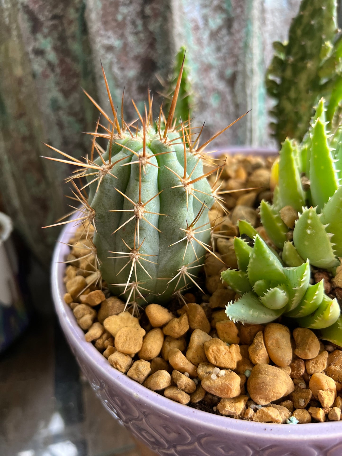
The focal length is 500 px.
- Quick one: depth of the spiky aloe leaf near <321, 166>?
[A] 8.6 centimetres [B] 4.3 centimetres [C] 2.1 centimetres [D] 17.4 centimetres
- [D]
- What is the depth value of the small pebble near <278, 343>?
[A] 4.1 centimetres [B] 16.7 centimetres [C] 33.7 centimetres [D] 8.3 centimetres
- [B]
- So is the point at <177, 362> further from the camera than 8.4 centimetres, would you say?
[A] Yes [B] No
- [A]
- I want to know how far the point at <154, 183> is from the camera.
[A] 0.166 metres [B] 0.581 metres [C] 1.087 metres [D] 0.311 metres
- [A]
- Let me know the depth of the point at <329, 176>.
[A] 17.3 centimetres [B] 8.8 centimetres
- [A]
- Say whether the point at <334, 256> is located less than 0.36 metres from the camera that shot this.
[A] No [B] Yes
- [B]
